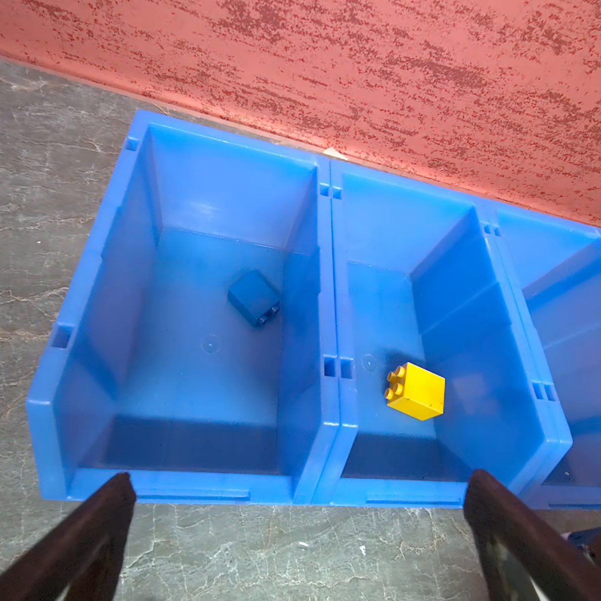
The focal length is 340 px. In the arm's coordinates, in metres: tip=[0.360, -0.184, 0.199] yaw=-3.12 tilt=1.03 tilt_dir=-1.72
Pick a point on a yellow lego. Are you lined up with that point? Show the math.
Yellow lego: pixel (414, 393)
Spot straight below the gripper: (236, 505)
Offset right in the image ≈ 0.149 m
Offset up in the image ≈ 0.079 m
Image right, in the arm's axes = (cos(yaw), sin(yaw)) = (cos(-3.12), sin(-3.12)) = (-1.000, -0.022)
Image up, in the arm's axes = (-sin(yaw), cos(yaw)) = (0.022, -1.000)
Move = offset right × image right + offset up × image up = 0.149 × (-1.000, -0.022) + 0.079 × (0.022, -1.000) = (-0.147, -0.082) m
New position = tip + move = (0.360, -0.184) + (-0.147, -0.082) = (0.213, -0.266) m
Length of the move = √((-0.147)² + (-0.082)²) = 0.168 m
Lined up (within 0.02 m)? 0.168 ≥ 0.02, so no
